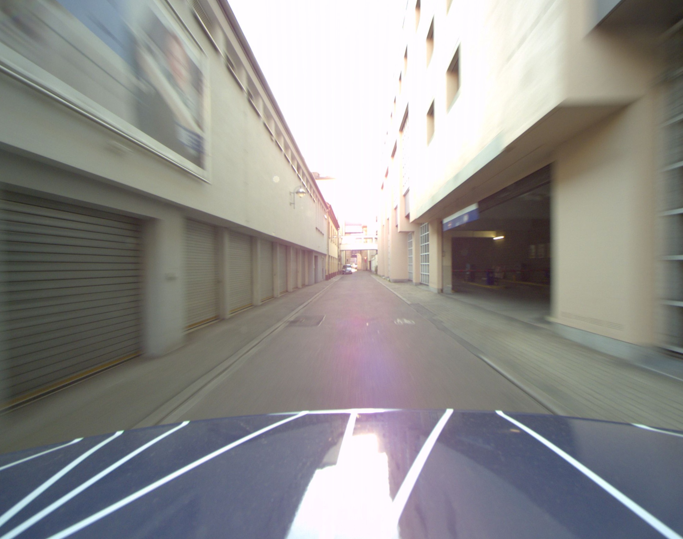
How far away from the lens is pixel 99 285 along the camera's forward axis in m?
4.18

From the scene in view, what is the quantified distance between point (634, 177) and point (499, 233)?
2070 cm

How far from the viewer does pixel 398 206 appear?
61.7 feet

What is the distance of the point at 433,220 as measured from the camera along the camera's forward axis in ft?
42.3

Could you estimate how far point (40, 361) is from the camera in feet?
11.2

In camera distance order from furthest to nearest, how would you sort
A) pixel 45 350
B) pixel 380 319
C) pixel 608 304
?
pixel 380 319 > pixel 608 304 > pixel 45 350

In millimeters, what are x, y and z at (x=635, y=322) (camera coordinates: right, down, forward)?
(3991, 719, 3617)

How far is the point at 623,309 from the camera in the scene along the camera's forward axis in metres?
3.80

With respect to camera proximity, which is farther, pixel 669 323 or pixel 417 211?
pixel 417 211

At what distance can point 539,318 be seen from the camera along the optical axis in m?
7.34

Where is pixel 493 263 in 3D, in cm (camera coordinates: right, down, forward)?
(1300, -50, 2330)

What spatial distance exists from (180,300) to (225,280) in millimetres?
2641

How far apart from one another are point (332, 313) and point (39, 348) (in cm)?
727

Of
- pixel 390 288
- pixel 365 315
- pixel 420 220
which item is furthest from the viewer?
pixel 390 288

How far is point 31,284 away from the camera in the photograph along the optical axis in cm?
333

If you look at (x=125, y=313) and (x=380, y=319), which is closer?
(x=125, y=313)

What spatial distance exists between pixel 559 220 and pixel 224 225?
7.01 metres

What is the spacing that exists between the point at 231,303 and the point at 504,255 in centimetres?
2064

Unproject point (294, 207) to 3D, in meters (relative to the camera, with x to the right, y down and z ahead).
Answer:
(-2.29, -3.05, 13.97)

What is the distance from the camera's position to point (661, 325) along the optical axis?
3.58m

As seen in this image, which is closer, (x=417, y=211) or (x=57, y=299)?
(x=57, y=299)

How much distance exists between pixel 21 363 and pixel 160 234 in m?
2.36

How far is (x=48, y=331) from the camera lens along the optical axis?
3.51 meters
